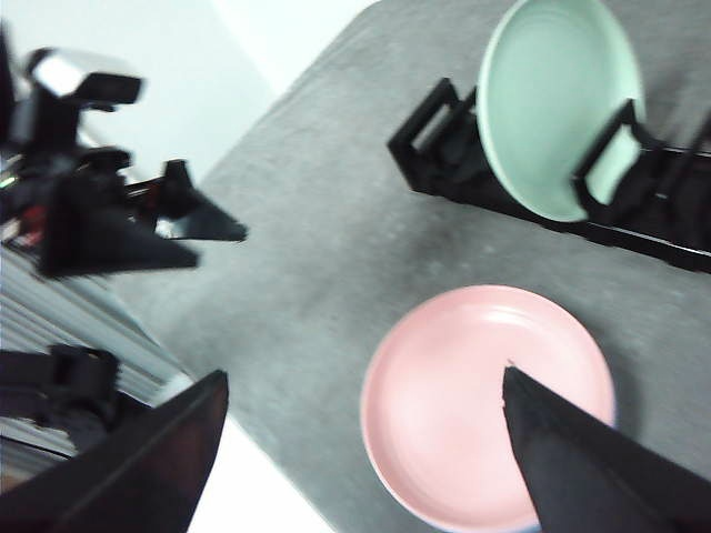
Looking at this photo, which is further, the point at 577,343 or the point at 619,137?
the point at 619,137

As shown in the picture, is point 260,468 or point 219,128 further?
point 219,128

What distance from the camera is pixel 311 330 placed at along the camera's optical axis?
573 millimetres

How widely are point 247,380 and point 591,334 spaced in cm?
36.6

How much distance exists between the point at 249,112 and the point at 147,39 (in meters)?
0.365

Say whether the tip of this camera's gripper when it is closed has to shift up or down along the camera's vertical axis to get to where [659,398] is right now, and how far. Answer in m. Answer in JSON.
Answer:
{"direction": "down", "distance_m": 0.068}

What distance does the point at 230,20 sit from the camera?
150.9 cm

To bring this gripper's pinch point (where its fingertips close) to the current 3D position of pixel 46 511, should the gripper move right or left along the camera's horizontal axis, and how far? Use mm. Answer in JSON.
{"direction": "left", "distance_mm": 44}

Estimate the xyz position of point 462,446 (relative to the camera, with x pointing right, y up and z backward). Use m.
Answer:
(0.079, -0.147, -0.406)

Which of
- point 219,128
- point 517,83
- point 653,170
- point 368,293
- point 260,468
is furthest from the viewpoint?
point 219,128

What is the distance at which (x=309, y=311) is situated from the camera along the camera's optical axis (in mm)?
592

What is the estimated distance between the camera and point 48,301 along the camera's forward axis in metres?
1.434

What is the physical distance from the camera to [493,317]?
45.7 centimetres

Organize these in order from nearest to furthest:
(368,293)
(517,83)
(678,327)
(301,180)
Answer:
1. (678,327)
2. (517,83)
3. (368,293)
4. (301,180)

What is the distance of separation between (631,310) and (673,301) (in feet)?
0.102

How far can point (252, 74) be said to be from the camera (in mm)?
1628

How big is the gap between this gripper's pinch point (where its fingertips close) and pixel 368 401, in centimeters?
33.3

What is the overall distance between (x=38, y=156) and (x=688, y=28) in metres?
0.668

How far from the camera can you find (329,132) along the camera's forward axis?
2.681 feet

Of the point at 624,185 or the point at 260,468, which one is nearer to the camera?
the point at 624,185

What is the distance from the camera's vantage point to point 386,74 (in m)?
0.841

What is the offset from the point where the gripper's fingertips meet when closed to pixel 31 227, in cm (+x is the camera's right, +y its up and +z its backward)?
(-19.6, 5.2, -17.1)

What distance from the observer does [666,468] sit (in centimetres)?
7.7

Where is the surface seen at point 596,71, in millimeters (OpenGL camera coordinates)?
(216, 181, -470)

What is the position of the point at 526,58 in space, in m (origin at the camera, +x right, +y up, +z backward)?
(0.139, 0.178, -0.433)

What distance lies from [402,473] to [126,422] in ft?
1.049
